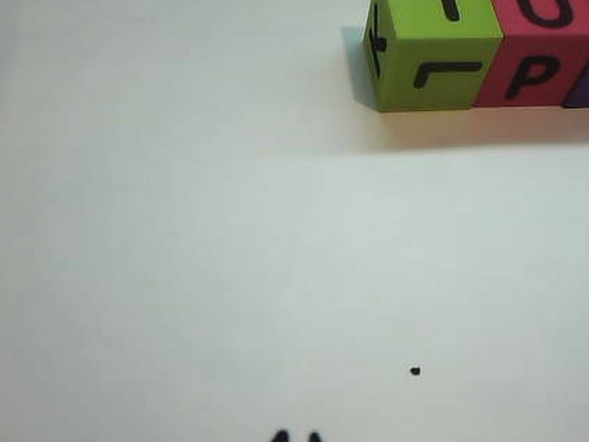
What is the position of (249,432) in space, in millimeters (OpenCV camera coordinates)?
(-16, 77, 234)

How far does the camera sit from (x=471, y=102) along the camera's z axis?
0.312 metres

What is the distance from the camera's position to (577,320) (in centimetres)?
26.1

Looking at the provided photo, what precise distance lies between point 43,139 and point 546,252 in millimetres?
230

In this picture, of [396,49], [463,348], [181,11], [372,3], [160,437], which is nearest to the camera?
[160,437]

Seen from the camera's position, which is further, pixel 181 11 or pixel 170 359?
pixel 181 11

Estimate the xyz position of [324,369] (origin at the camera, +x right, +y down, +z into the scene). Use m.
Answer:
(0.012, 0.057, 0.246)

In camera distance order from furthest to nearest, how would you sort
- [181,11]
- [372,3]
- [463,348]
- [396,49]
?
[181,11] → [372,3] → [396,49] → [463,348]

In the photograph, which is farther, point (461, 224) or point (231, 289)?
point (461, 224)

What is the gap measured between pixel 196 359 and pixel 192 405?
0.056 feet

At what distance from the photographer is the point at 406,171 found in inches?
11.61

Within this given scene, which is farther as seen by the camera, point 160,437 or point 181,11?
point 181,11

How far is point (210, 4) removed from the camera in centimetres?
34.2

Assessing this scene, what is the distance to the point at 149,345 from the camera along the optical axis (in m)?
0.248

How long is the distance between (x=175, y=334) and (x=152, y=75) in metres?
0.133

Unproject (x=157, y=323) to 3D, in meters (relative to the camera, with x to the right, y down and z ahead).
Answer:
(-0.053, 0.040, 0.253)

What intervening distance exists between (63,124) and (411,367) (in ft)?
0.618

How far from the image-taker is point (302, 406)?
0.239 metres

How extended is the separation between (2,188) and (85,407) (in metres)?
0.103

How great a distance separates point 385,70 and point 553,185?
9.9cm

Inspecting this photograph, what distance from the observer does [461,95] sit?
12.06 inches

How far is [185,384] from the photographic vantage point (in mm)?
242

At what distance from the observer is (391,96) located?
0.302m
